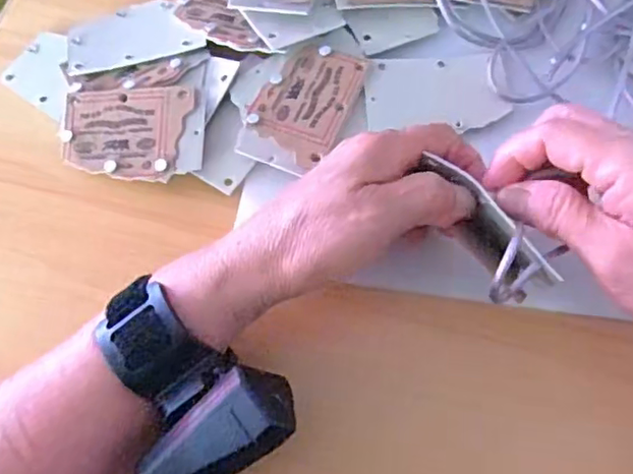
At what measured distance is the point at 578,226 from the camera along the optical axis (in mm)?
250

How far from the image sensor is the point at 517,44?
363mm

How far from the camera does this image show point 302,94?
1.162 feet

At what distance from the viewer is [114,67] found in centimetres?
37.2

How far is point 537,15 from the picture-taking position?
370mm

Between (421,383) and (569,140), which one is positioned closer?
(569,140)

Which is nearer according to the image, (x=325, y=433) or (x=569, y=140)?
(x=569, y=140)

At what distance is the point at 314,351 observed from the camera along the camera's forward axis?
0.34 m

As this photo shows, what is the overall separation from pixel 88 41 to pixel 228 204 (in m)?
0.15

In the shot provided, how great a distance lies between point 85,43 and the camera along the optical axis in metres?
0.38

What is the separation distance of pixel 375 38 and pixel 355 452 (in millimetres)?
243

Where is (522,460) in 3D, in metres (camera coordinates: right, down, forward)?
(0.105, 0.114, 0.318)

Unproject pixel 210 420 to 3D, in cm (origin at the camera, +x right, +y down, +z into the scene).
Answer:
(-4.4, 7.5, 25.6)

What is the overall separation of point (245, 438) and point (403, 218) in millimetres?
111

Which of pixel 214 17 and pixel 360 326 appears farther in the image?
pixel 214 17

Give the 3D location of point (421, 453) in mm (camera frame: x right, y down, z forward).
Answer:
(56, 115, 331)

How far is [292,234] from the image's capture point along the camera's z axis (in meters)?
0.26

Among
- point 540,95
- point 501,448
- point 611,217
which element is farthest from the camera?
point 540,95

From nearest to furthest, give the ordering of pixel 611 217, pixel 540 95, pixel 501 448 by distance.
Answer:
pixel 611 217, pixel 501 448, pixel 540 95

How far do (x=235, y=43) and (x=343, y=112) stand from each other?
0.08 m

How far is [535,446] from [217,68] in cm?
27.6

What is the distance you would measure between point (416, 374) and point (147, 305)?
15.5cm

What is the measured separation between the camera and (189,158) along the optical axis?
348mm
